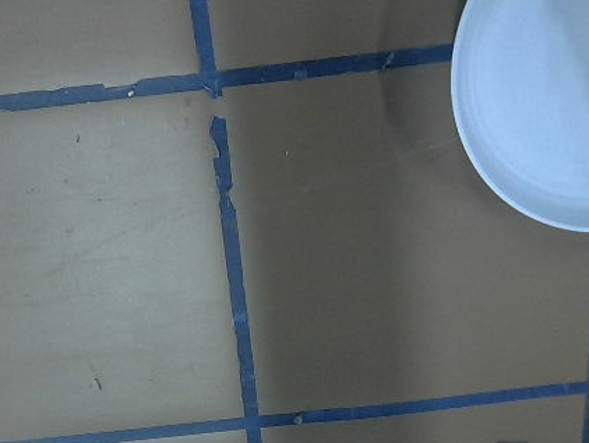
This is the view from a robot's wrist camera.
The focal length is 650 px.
Say whether pixel <239, 51> sits closer to the lens than pixel <563, 396> does. Answer yes or no.
=> Yes.
Say whether pixel <170, 201> sits closer to the lens than pixel <311, 408> does. Answer yes or no.
=> Yes.
Say the depth of pixel <362, 234>. In cm, please.
=> As far as I can tell, pixel <362, 234> is 42.3 centimeters from the camera.
quick q: pixel <41, 257> under 100 centimeters from the cam? Answer yes or no.
=> Yes.
Distance of pixel <250, 91> from the lens, in cm?
=> The z-distance from the camera to pixel <250, 91> is 38.5 centimeters.
distance pixel <311, 408> and pixel <563, 396>
In cm, please.
=> Pixel <563, 396> lies at a distance from pixel <311, 408> of about 18.1 centimeters.
